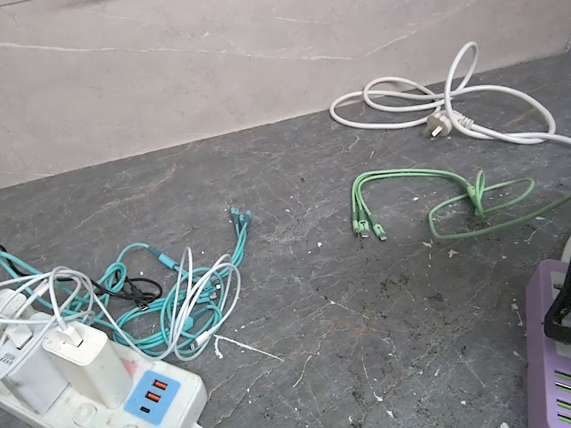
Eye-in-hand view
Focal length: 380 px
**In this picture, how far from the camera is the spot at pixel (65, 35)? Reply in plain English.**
From the viewpoint of this photo, the spot at pixel (65, 35) is 52.0 centimeters away.

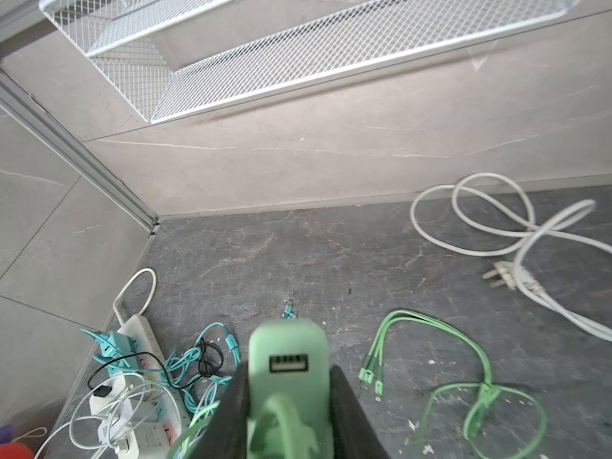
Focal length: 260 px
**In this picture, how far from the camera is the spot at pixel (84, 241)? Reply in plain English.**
From the viewpoint of this photo, the spot at pixel (84, 241) is 56.3 centimeters away.

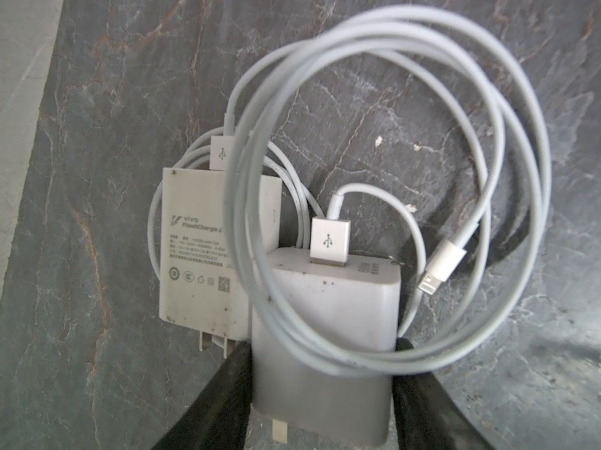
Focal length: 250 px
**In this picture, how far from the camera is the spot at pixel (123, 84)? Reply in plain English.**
From the viewpoint of this photo, the spot at pixel (123, 84) is 14.7 centimeters away.

